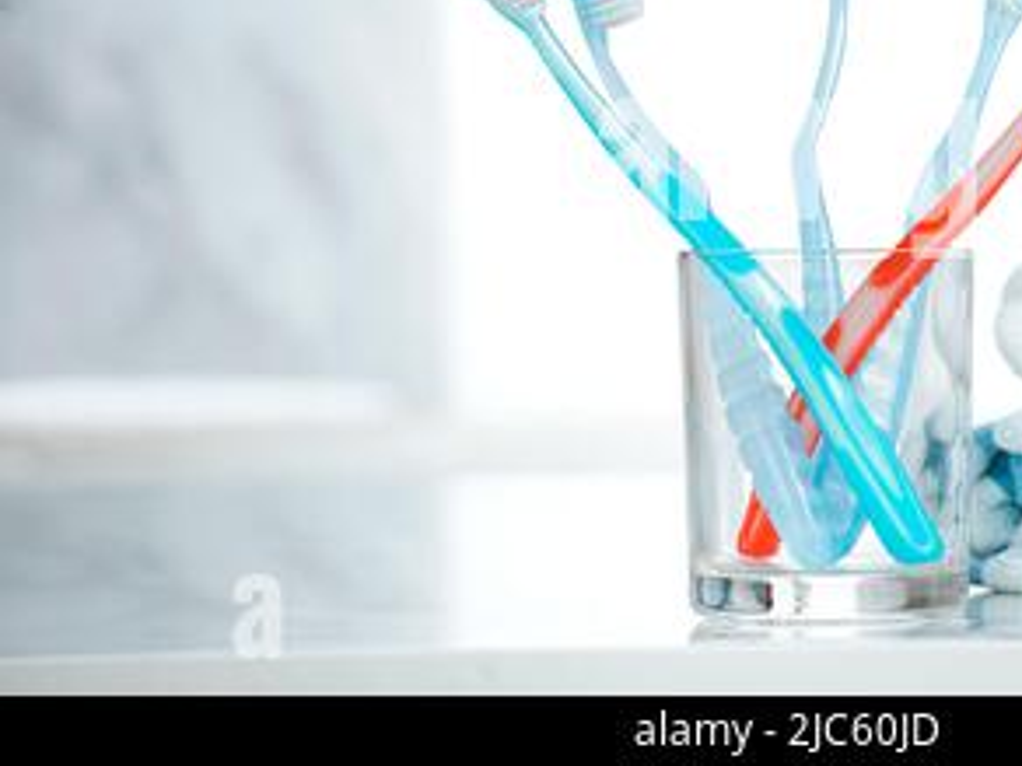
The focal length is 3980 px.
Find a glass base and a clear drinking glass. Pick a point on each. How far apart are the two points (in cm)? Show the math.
Glass base: pixel (827, 596), depth ≈ 91.1 cm
Clear drinking glass: pixel (880, 386), depth ≈ 92.6 cm
Gap in the image plane ≈ 4.9 cm
Depth gap = 92.6 - 91.1 = 1.5 cm
Total distance = √(gap in the image plane² + depth gap²) = √(4.9² + 1.5²) = 5.1 cm
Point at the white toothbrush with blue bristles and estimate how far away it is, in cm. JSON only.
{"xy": [950, 166], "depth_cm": 94.0}
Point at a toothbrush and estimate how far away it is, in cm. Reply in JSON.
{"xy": [705, 236], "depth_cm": 92.6}
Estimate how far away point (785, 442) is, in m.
0.918
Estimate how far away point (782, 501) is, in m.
0.914
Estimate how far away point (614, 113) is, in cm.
92.2
